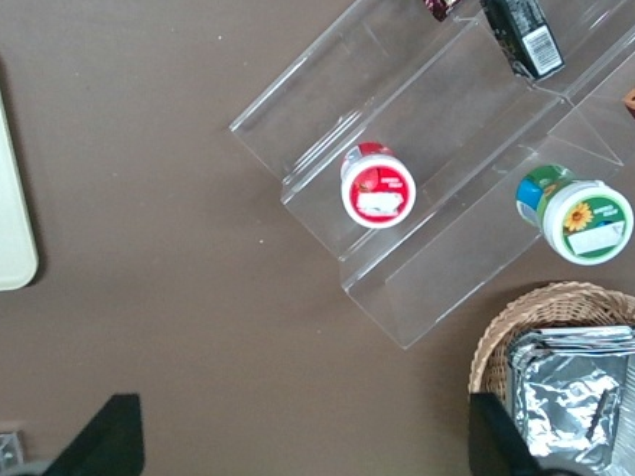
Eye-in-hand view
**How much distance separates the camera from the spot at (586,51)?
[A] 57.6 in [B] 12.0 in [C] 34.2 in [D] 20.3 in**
D

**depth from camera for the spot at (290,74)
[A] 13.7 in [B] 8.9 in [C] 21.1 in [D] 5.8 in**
C

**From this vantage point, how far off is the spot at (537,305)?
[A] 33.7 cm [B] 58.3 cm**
B

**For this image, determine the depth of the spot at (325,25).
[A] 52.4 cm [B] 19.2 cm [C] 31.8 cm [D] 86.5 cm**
A

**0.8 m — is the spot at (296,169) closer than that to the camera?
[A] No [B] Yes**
B

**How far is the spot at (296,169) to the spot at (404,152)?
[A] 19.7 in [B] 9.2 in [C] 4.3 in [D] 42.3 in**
C

